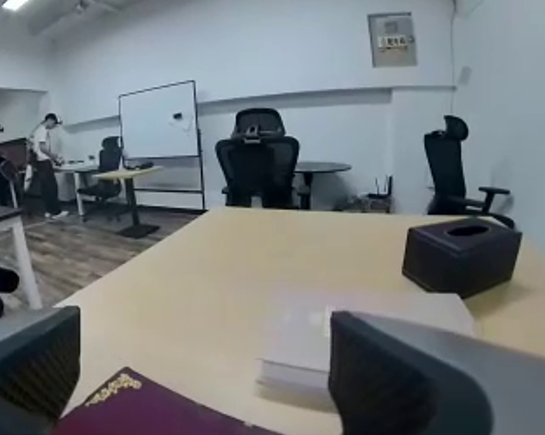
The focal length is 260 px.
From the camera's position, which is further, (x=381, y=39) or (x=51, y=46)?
(x=51, y=46)

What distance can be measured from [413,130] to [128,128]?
3361 mm

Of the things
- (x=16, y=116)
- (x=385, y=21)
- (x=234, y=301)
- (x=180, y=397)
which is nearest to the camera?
(x=180, y=397)

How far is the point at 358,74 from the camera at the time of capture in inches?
97.61

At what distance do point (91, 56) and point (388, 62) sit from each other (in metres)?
4.021

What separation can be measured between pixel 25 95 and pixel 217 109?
4.229m

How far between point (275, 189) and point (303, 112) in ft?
4.989

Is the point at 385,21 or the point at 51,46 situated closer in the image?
the point at 385,21

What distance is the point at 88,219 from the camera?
3.095 metres

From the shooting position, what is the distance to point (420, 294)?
0.396 meters

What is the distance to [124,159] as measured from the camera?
3132 mm

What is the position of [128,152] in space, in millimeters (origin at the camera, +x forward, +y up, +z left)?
(3083, 861, 1904)

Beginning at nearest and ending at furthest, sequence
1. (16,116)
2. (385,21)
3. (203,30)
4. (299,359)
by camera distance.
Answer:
(299,359)
(385,21)
(203,30)
(16,116)

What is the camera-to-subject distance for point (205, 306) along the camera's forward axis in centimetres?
41.6

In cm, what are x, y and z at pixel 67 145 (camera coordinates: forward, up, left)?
(354.1, 122.0, 352.4)

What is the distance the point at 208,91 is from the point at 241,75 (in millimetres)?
445

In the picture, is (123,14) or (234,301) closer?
(234,301)

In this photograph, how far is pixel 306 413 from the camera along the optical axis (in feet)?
0.821

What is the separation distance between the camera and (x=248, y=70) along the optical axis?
8.736 ft

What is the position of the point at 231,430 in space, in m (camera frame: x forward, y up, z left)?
(0.184, -0.172, 0.023)

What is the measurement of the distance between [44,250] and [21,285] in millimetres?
766

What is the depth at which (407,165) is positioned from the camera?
2684 millimetres

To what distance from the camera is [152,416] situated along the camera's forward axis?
0.596 ft
